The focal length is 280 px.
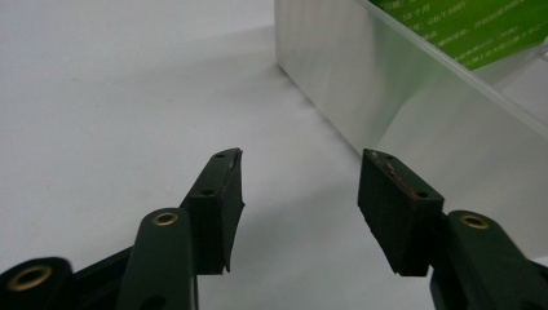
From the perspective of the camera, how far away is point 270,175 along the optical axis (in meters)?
0.178

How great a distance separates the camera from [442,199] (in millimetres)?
70

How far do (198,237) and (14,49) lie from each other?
0.918 feet

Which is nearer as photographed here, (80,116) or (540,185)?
(540,185)

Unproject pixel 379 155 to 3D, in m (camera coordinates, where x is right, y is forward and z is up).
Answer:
(0.037, 0.097, 0.000)

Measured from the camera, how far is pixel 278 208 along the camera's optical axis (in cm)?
16.5

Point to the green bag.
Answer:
[465, 32]

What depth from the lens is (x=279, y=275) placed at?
0.467 ft

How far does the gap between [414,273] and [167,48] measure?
0.255 m

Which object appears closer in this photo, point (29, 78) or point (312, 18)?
point (312, 18)

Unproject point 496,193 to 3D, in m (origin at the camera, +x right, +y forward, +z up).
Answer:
(0.073, 0.090, -0.013)

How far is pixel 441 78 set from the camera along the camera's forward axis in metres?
0.092

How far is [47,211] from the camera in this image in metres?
0.154

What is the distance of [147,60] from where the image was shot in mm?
239

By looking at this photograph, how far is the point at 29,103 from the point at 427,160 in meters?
0.258

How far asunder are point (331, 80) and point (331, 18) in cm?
3.8

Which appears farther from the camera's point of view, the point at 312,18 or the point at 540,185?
the point at 312,18

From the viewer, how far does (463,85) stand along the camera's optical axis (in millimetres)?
86
